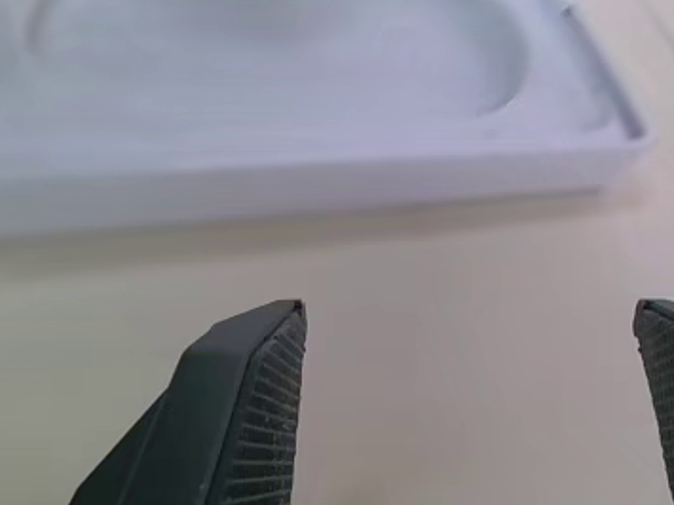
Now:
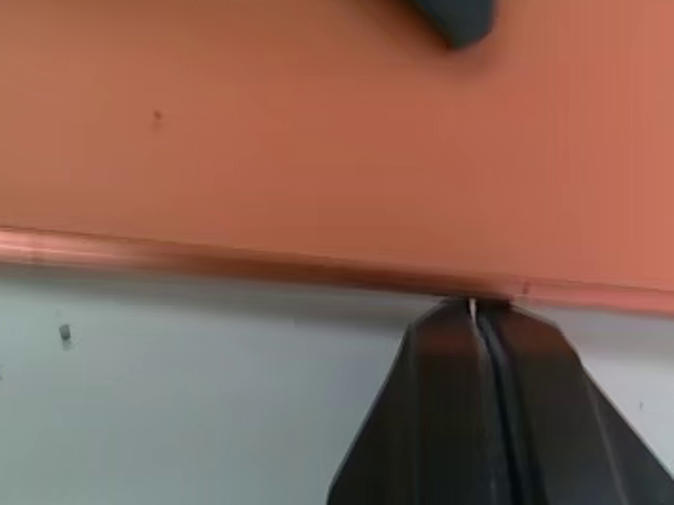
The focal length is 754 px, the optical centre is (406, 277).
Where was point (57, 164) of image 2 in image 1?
out of view
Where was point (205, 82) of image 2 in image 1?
out of view
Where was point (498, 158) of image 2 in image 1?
out of view
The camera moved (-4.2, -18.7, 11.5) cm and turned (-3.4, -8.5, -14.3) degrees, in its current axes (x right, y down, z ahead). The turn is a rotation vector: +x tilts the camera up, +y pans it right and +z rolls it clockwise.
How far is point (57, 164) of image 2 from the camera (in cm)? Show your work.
Match in image 1: out of view, so can't triangulate
Estimated depth: about 7.9 cm
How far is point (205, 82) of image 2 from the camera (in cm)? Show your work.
Match in image 1: out of view, so can't triangulate
Estimated depth: about 8.2 cm
